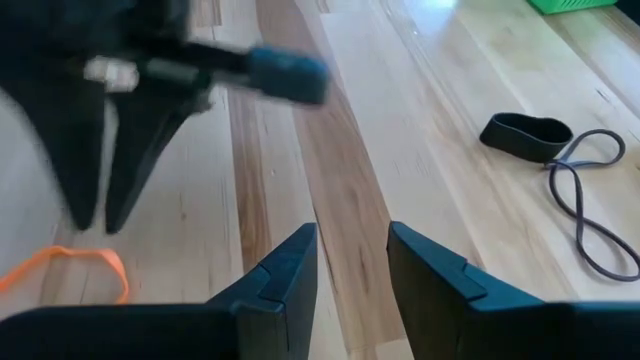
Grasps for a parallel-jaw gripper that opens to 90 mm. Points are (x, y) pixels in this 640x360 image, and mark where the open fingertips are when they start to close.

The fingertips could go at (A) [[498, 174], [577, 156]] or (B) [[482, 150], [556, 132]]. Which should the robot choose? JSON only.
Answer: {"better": "B", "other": "slips"}

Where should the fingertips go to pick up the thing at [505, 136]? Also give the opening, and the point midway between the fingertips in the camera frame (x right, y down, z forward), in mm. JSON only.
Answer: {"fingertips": [[474, 123], [569, 158]], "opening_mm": 67, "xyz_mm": [137, -28, 227]}

